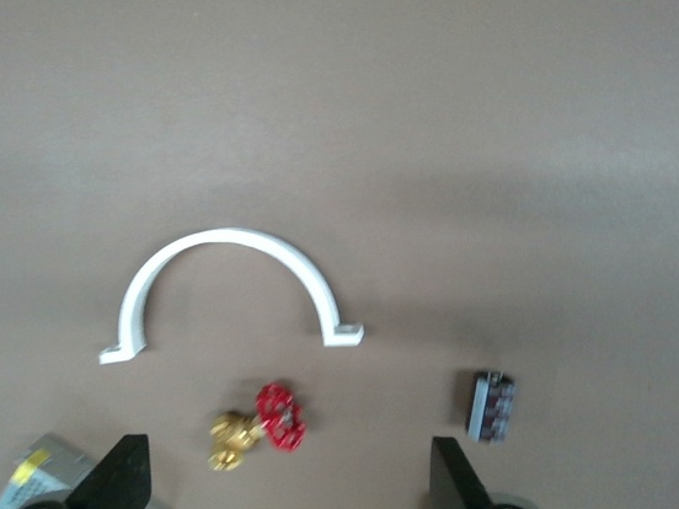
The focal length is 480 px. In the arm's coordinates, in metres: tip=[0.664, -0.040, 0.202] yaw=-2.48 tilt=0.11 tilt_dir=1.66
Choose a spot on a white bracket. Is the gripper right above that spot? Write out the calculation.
White bracket: pixel (338, 333)
Spot straight below the gripper: (320, 323)
Gap right in the picture ≈ 0.013 m
Gap up in the picture ≈ -0.008 m
Picture right, in the arm's axes = (cos(yaw), sin(yaw)) = (cos(-2.48), sin(-2.48)) = (-0.789, -0.614)
Picture up, in the arm's axes = (-sin(yaw), cos(yaw)) = (0.614, -0.789)
Move = gap right × picture right + gap up × picture up = 0.013 × (-0.789, -0.614) + (-0.008) × (0.614, -0.789) = (-0.015, -0.002) m
Target = tip + move = (0.664, -0.040) + (-0.015, -0.002) = (0.649, -0.042) m
Length of the move = √((-0.015)² + (-0.002)²) = 0.015 m
Lined up (within 0.02 m)? 0.015 < 0.02, so yes
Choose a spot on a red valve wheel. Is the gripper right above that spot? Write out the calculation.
Red valve wheel: pixel (279, 412)
Spot straight below the gripper: (320, 323)
Gap right in the picture ≈ -0.031 m
Gap up in the picture ≈ -0.064 m
Picture right, in the arm's axes = (cos(yaw), sin(yaw)) = (cos(-2.48), sin(-2.48)) = (-0.789, -0.614)
Picture up, in the arm's axes = (-sin(yaw), cos(yaw)) = (0.614, -0.789)
Move = gap right × picture right + gap up × picture up = -0.031 × (-0.789, -0.614) + (-0.064) × (0.614, -0.789) = (-0.015, 0.070) m
Target = tip + move = (0.664, -0.040) + (-0.015, 0.070) = (0.649, 0.030) m
Length of the move = √((-0.015)² + 0.070²) = 0.072 m
Lined up (within 0.02 m)? 0.072 ≥ 0.02, so no
